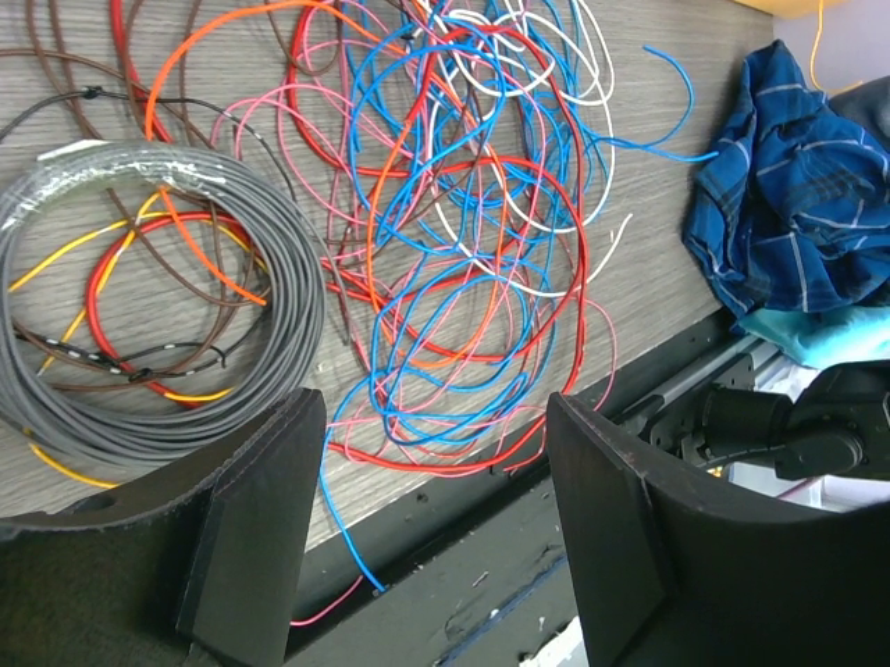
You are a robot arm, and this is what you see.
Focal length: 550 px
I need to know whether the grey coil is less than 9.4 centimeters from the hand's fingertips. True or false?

false

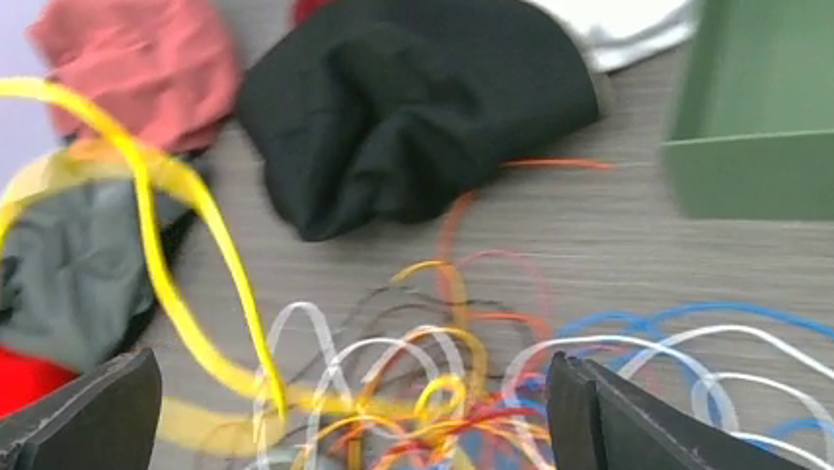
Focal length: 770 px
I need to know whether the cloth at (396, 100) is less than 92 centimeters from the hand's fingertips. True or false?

true

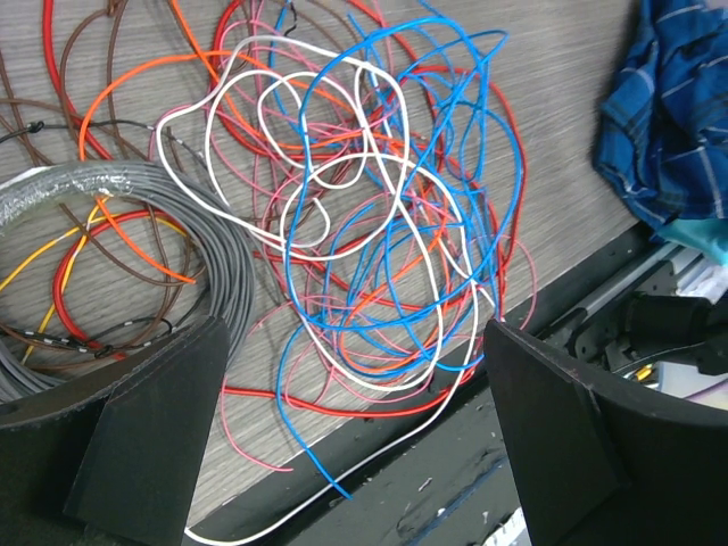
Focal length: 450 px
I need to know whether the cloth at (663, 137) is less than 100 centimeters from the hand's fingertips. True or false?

true

